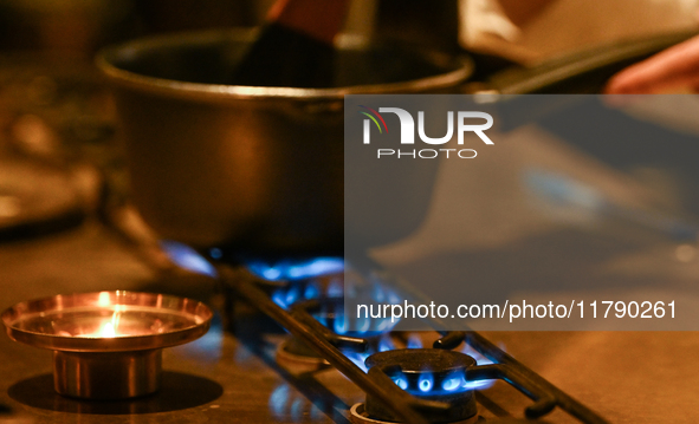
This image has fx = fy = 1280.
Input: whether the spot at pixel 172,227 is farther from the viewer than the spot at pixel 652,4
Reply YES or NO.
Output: NO
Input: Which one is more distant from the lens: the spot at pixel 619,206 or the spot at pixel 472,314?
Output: The spot at pixel 619,206
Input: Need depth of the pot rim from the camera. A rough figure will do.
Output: 66cm
